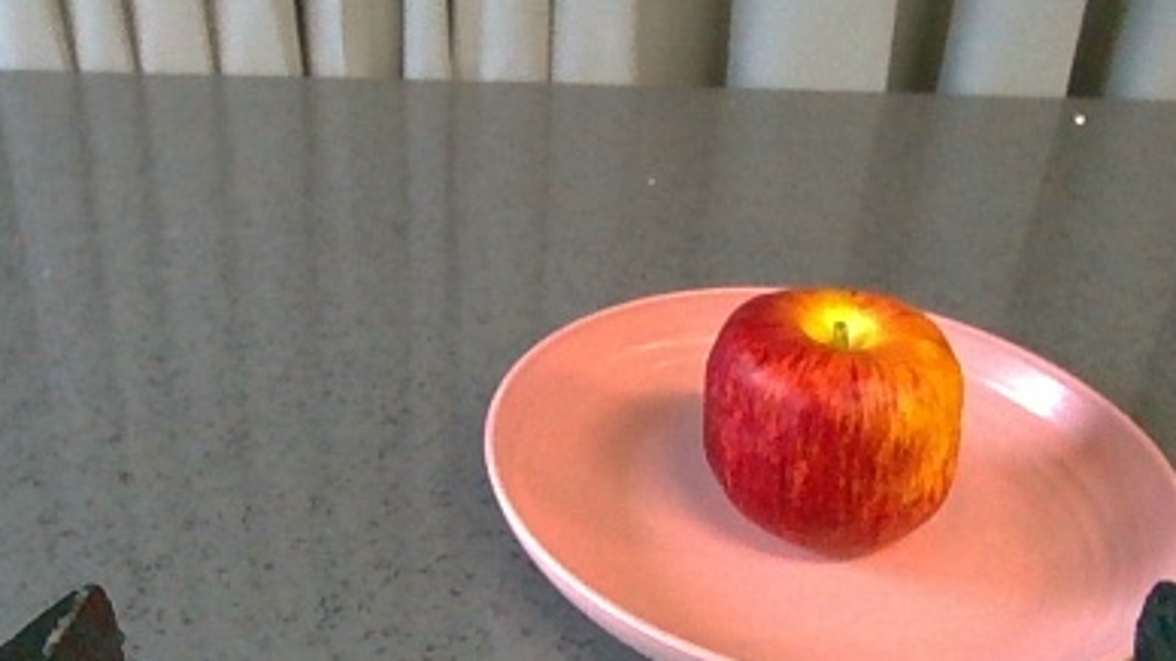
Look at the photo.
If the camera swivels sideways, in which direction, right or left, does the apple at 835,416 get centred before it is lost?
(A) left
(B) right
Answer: B
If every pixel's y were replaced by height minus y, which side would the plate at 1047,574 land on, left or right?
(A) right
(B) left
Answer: A
